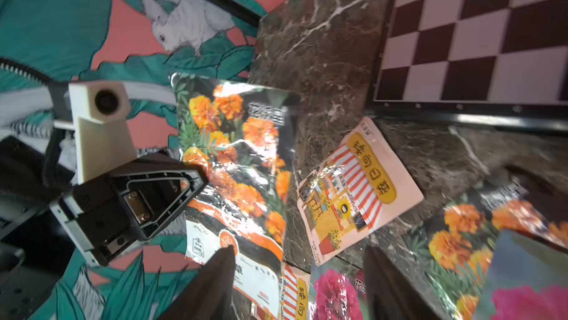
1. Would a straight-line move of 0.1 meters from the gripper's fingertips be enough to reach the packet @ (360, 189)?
no
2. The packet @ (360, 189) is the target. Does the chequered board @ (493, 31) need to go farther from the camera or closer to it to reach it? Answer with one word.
farther
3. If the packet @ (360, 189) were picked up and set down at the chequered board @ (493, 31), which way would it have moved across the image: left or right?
right
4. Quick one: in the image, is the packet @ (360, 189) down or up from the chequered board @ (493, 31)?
down
